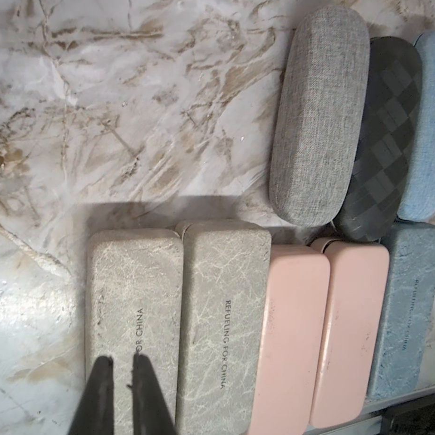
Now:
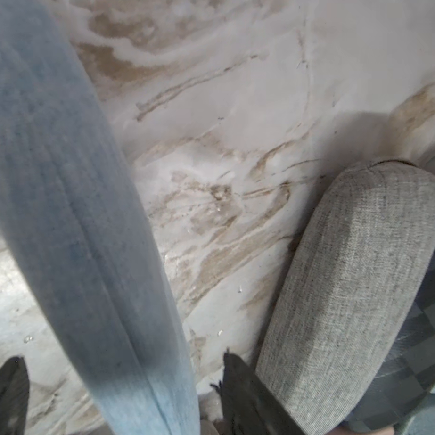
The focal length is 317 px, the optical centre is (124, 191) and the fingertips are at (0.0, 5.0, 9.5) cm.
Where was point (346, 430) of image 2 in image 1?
[348, 242]
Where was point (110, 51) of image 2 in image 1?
out of view
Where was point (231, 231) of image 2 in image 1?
[242, 55]
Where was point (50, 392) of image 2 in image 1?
[134, 155]
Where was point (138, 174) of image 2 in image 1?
[187, 2]
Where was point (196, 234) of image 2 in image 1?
[221, 52]
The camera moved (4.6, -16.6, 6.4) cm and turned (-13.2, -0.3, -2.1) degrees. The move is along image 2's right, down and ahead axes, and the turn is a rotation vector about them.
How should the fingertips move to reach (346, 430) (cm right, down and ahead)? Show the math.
Match in image 1: (348, 242)
Lens distortion: small
With the camera's turn undone = (348, 242) rotated by (13.2, 0.3, 2.1) degrees = (347, 177)
Parallax in y = 177 − 430 = -253 px
Pixels from centre = 177 − 191 = -14 px
Depth = (focal length × move down − pixels from centre × move ahead) / parallax = (317 × (-16.6) − (-14) × 6.4) / (-253) = (-5262.2 − (-89.6)) / (-253) = -5172.6 / (-253) = 20.4 cm
Right of the camera ≈ 14.3 cm
Down from the camera ≈ 14.4 cm
Offset = (right, down, depth) − fingertips = (14.3, 14.4, 20.4) − (0.0, 5.0, 9.5) = (14.3, 9.4, 10.9) cm
If I closed now, would that point be between the fingertips? no
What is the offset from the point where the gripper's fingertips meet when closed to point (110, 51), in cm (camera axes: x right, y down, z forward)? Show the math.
Match in image 1: out of view, so can't triangulate
Depth ≈ 10.7 cm
Right of the camera ≈ -0.5 cm
Down from the camera ≈ -4.4 cm
Offset = (right, down, depth) − fingertips = (-0.5, -4.4, 10.7) − (0.0, 5.0, 9.5) = (-0.5, -9.4, 1.2) cm
If I closed now, would that point be between the fingertips? no
